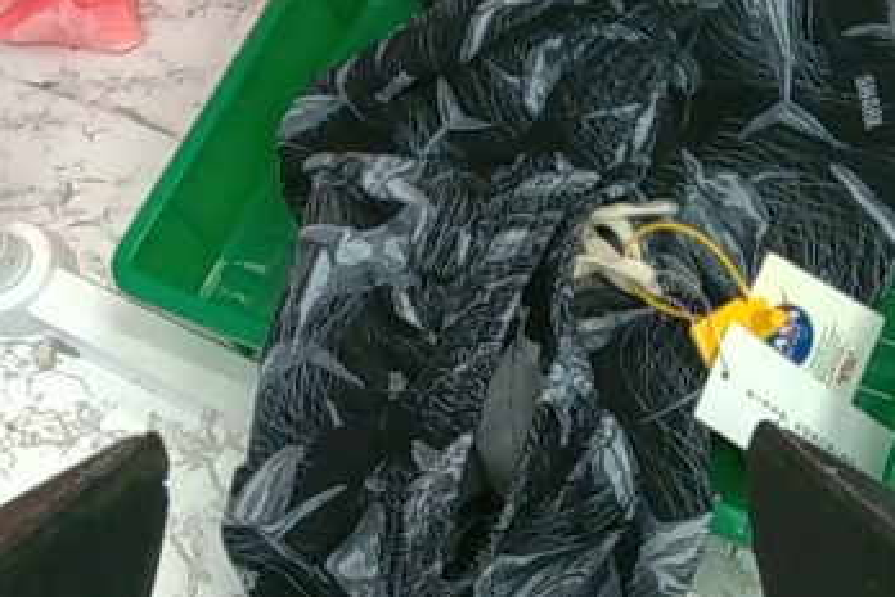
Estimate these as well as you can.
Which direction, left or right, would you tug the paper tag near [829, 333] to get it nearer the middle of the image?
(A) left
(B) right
(A)
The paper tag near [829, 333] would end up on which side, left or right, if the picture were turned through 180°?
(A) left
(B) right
(A)
